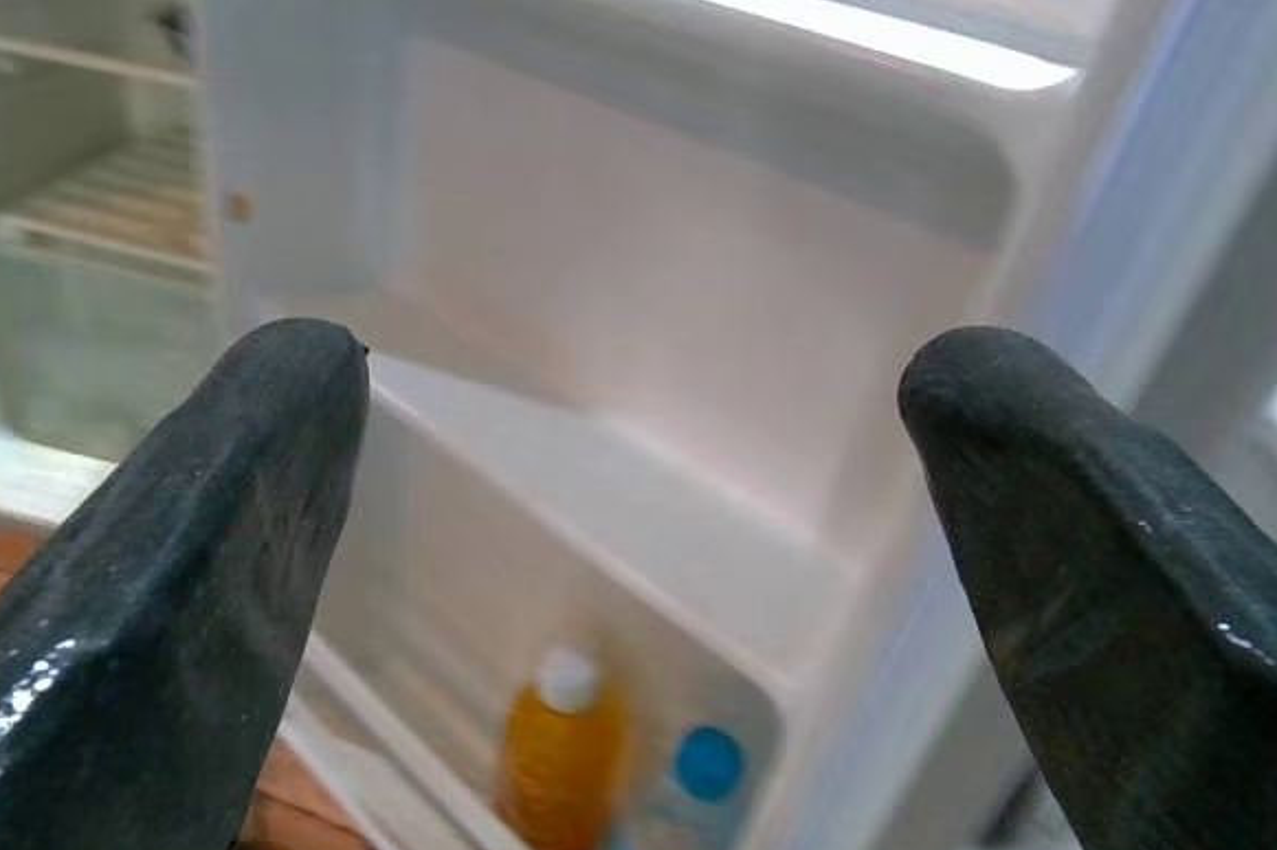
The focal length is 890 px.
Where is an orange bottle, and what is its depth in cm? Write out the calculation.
Pixel: (557, 754)
Opposite edges: (502, 752), (624, 772)
Apparent size = sqrt((624 - 502)^2 + (772 - 752)^2) = 124 px
Real size ≈ 6.3 cm
Distance from the camera = focal length * real size / apparent size = 890 * 6.3 / 124 = 45.2 cm
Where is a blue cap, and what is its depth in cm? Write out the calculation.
Pixel: (708, 763)
Opposite edges: (684, 789), (733, 739)
Apparent size = sqrt((733 - 684)^2 + (789 - 739)^2) = 70 px
Real size ≈ 3.0 cm
Distance from the camera = focal length * real size / apparent size = 890 * 3.0 / 70 = 38.1 cm
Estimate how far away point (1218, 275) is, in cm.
20.5
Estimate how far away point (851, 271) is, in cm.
29.5
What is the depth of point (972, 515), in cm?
9.0
